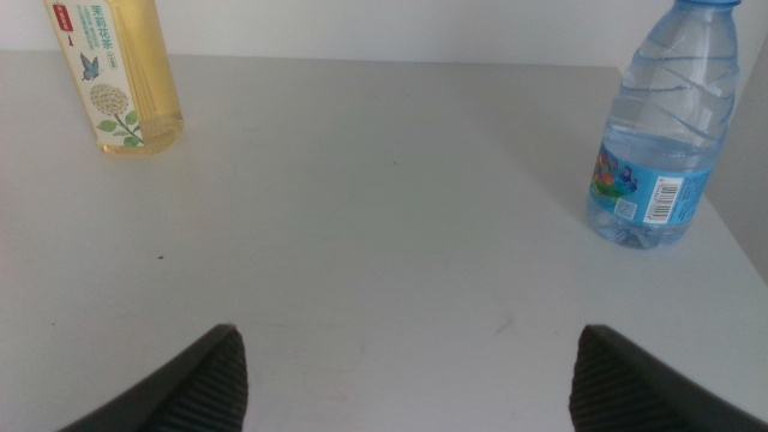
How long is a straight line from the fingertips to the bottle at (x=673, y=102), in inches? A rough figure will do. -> Around 10 inches.
